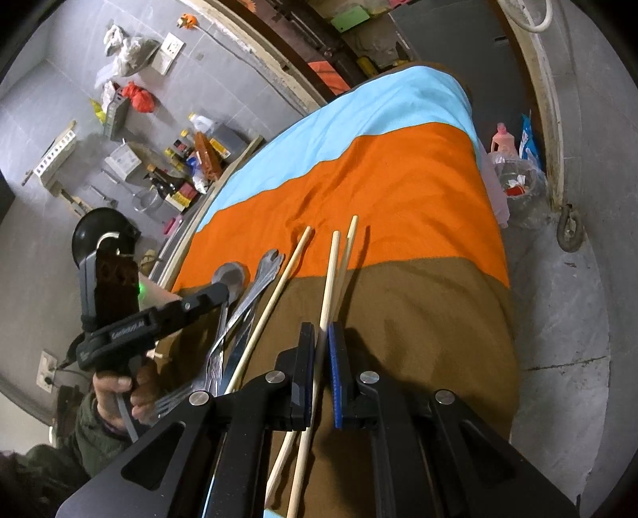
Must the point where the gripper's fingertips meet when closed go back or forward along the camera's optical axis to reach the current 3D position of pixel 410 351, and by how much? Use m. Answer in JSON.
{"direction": "back", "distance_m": 0.027}

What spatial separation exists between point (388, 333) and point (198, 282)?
306 mm

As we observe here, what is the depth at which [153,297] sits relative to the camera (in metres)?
0.28

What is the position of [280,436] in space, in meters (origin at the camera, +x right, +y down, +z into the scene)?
(-0.020, 0.094, 0.111)

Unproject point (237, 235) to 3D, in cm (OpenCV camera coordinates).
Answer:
(-10.8, -4.2, 32.1)

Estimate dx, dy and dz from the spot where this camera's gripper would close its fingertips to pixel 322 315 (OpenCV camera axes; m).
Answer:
(0.002, -0.009, 0.004)

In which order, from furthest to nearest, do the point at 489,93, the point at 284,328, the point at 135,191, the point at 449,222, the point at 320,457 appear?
1. the point at 135,191
2. the point at 489,93
3. the point at 284,328
4. the point at 449,222
5. the point at 320,457

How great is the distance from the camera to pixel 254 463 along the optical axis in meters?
0.04

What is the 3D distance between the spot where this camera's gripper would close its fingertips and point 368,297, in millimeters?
34

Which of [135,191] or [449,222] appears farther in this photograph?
[135,191]

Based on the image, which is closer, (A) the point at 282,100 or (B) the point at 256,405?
(B) the point at 256,405

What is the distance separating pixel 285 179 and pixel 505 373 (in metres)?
0.32

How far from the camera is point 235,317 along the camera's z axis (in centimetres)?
20.1

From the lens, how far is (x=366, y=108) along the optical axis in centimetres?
25.7

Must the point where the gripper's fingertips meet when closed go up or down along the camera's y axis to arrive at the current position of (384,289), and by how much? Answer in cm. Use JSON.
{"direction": "up", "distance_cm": 2.4}

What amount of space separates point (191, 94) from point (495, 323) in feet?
3.33

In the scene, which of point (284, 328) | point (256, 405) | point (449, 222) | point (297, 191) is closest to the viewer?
point (256, 405)

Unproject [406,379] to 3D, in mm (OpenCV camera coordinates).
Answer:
(40, 50, 95)

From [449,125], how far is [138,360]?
0.38m

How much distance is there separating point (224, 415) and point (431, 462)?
0.224 feet

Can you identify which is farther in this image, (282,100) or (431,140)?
(282,100)

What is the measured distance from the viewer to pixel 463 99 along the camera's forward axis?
20.1cm

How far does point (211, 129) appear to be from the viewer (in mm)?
699

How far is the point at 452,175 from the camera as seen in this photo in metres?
0.14

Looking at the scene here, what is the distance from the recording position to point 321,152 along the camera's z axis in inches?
11.15

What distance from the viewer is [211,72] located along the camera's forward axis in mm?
568

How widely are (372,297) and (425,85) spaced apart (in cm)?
25.7
